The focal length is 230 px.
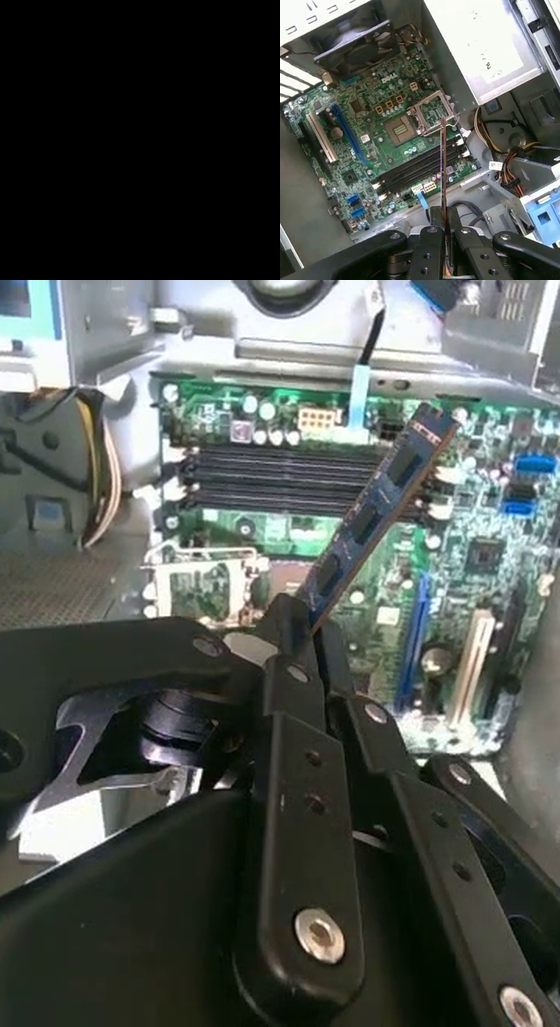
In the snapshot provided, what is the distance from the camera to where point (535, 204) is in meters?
0.23

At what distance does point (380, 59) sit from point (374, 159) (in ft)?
0.51

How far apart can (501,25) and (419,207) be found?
297 millimetres

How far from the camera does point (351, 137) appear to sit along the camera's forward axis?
374 millimetres

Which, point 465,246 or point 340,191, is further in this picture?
point 340,191

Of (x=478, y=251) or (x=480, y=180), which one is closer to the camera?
(x=478, y=251)

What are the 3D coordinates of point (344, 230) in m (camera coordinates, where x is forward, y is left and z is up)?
(0.379, 0.125, -0.149)

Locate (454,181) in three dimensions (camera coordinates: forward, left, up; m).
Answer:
(0.379, -0.056, -0.068)

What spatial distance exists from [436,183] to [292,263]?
21.8cm

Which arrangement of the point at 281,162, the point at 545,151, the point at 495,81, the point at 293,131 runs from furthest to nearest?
the point at 293,131, the point at 281,162, the point at 545,151, the point at 495,81

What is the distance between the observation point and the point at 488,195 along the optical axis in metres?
0.39

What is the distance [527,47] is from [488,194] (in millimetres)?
246

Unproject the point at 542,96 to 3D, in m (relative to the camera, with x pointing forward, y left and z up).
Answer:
(0.236, -0.129, 0.046)

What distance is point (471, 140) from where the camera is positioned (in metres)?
0.39

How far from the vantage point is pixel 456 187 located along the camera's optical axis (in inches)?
15.51

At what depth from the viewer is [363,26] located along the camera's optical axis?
0.24m

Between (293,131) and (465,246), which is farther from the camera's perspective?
(293,131)

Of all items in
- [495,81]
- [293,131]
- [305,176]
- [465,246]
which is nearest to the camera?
[465,246]

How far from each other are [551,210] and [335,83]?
340 millimetres

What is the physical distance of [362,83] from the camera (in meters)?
0.38

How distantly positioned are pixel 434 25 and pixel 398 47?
0.265 ft

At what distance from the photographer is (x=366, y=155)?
0.38m

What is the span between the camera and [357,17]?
0.780 ft
